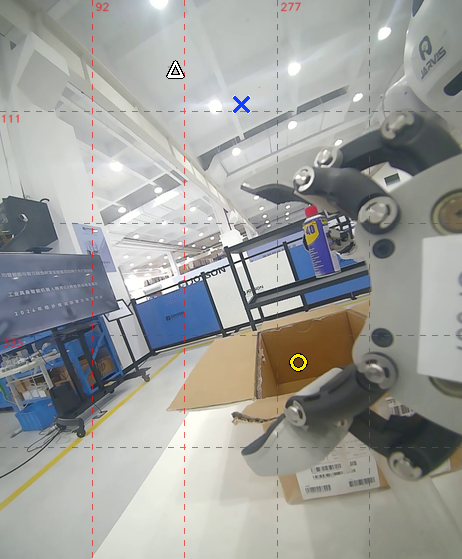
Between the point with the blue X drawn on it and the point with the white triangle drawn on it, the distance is 4.9 feet.
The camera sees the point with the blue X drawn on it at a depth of 14.0 feet.
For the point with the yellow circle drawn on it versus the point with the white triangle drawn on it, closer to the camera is the point with the yellow circle drawn on it.
